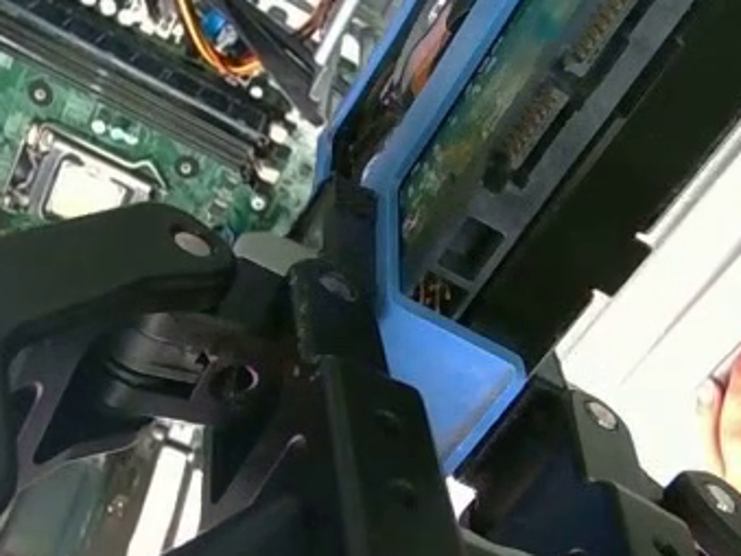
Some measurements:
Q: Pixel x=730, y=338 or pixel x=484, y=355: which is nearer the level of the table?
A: Pixel x=730, y=338
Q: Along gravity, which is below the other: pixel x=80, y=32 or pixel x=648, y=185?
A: Pixel x=80, y=32
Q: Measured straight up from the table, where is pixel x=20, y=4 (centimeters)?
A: 2.0 cm
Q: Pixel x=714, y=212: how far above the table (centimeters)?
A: 0.0 cm
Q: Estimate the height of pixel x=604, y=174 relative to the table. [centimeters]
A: 29.8 cm
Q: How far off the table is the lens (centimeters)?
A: 41.0 cm
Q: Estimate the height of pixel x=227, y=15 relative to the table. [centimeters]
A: 6.1 cm
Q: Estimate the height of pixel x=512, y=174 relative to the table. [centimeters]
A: 29.4 cm
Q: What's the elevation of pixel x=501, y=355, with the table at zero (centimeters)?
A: 30.6 cm
